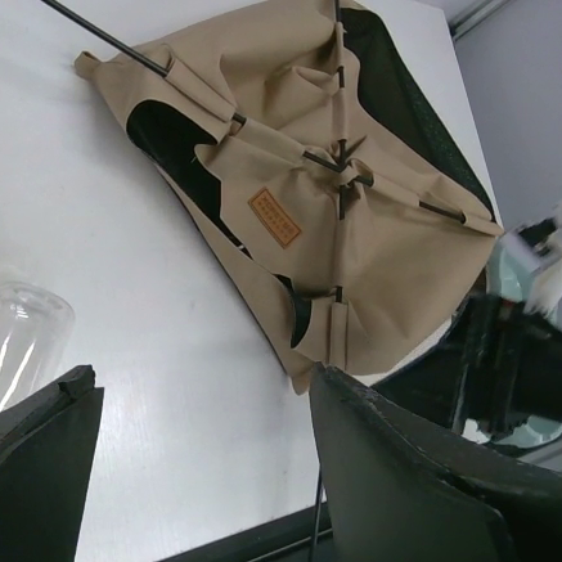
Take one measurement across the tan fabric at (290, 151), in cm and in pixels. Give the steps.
Actual span ≈ 38.7 cm
Edges: (202, 24), (421, 341)
Span in pixels = sqrt((421 - 202)^2 + (341 - 24)^2) = 385 px
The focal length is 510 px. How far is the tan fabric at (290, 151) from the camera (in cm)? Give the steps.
Distance = focal length * actual span / span in pixels = 510 * 38.7 / 385 = 51.3 cm
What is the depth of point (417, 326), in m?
0.544
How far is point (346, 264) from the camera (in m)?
0.534
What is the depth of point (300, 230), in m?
0.545
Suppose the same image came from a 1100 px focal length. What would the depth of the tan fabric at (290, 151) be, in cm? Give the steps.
Distance = focal length * actual span / span in pixels = 1100 * 38.7 / 385 = 110.6 cm
